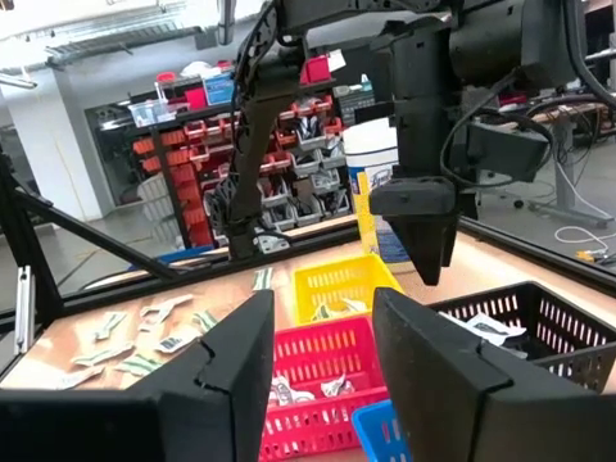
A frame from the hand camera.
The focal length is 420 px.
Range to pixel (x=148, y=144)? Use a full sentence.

From the lens, pixel (x=148, y=144) is about 8.4 ft away.

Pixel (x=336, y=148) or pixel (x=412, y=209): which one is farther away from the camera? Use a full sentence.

Comparing pixel (x=336, y=148) with pixel (x=412, y=209), the object at greater depth is pixel (x=336, y=148).

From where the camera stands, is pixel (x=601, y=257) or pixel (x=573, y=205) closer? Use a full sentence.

Of pixel (x=601, y=257) and pixel (x=573, y=205), the camera is closer to pixel (x=601, y=257).

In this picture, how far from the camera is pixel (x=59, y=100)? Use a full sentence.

By my estimate, pixel (x=59, y=100) is 13.9 ft from the camera.

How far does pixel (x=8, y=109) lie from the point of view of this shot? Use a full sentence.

The range from the camera to pixel (x=8, y=109) is 13.6 ft.

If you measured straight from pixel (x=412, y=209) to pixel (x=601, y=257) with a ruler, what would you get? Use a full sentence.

Taking depth into account, pixel (x=412, y=209) and pixel (x=601, y=257) are 7.8 ft apart.

